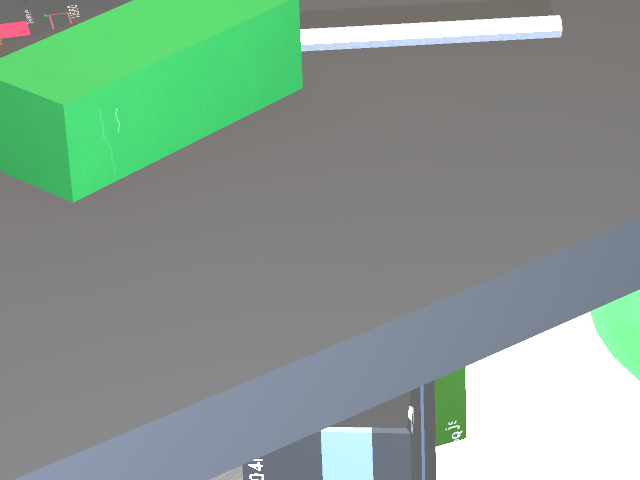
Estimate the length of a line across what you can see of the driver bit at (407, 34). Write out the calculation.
Real size ≈ 5.8 cm
Endpoints: (301, 40), (561, 26)
Apparent size = √((561 − 301)² + (40 − 26)²) = 260 px
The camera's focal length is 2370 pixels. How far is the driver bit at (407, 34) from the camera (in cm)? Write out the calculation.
Depth = focal length × real size ÷ apparent size = 2370 × 5.8 ÷ 260 = 52.9 cm
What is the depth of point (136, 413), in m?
0.401
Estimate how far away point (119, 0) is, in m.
0.992
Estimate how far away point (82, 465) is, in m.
0.393
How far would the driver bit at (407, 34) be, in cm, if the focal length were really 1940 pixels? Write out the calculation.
Depth = focal length × real size ÷ apparent size = 1940 × 5.8 ÷ 260 = 43.3 cm
